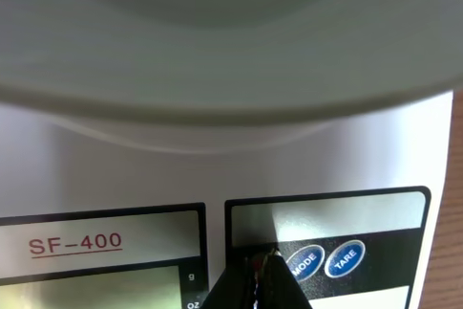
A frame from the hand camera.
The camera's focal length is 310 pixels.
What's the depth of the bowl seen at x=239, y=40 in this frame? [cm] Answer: The distance from the camera to the bowl seen at x=239, y=40 is 8.5 centimetres.
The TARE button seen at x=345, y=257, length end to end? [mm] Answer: The span of the TARE button seen at x=345, y=257 along its longest direction is 16 millimetres.
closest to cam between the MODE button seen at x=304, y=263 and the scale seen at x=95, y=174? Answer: Measured from the camera, the closer of the MODE button seen at x=304, y=263 and the scale seen at x=95, y=174 is the scale.
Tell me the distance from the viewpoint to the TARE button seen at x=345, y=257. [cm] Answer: The estimated depth of the TARE button seen at x=345, y=257 from the camera is 10.2 centimetres.
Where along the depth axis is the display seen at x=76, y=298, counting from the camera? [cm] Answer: Relative to the camera, the display seen at x=76, y=298 sits at a depth of 8.6 centimetres.
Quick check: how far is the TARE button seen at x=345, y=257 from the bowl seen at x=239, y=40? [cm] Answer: The TARE button seen at x=345, y=257 and the bowl seen at x=239, y=40 sit about 7.5 centimetres from each other.
